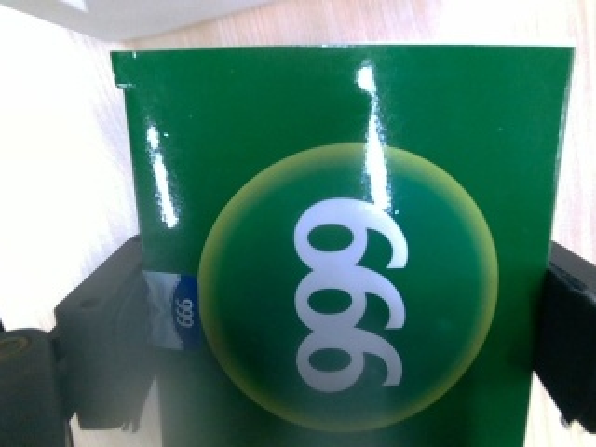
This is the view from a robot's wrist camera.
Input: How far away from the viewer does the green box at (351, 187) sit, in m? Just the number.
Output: 0.071
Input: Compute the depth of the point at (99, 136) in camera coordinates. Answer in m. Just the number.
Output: 0.177
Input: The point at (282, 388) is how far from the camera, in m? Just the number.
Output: 0.080
